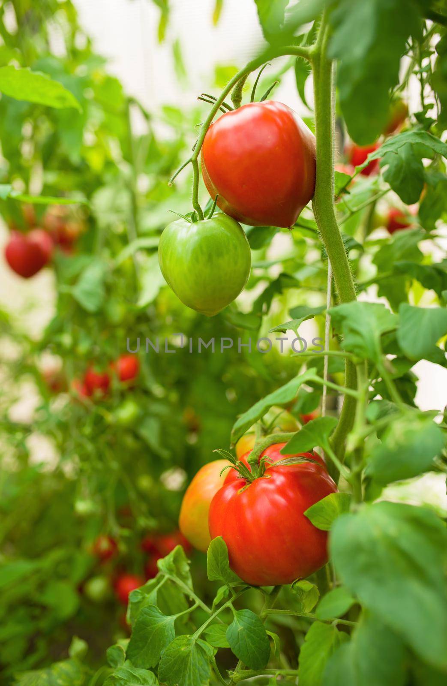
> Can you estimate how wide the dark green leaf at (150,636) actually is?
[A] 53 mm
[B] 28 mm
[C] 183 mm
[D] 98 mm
[B]
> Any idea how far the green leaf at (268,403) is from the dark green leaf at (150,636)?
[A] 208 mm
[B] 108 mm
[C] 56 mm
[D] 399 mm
[A]
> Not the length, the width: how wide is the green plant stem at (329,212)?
12 mm.
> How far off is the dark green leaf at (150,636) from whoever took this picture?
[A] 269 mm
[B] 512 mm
[B]
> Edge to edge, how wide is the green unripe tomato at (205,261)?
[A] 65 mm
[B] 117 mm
[A]
